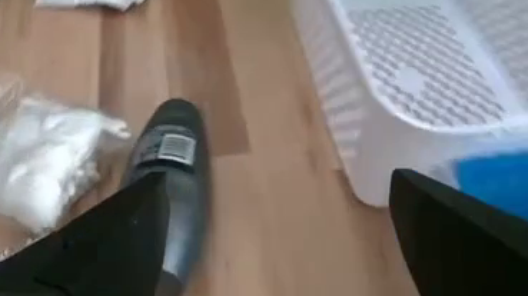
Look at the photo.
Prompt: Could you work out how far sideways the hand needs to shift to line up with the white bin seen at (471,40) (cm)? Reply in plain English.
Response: Seen from the wrist camera, the white bin seen at (471,40) is offset from the fingertips by 15.5 centimetres right.

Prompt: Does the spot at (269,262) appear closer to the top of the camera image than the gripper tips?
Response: No.

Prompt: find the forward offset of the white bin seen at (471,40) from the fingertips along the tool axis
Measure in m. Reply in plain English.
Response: The axial distance from the jaws to the white bin seen at (471,40) is 0.234 metres.

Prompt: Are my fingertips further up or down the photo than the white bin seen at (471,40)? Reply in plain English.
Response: The fingertips are further down in the photo.

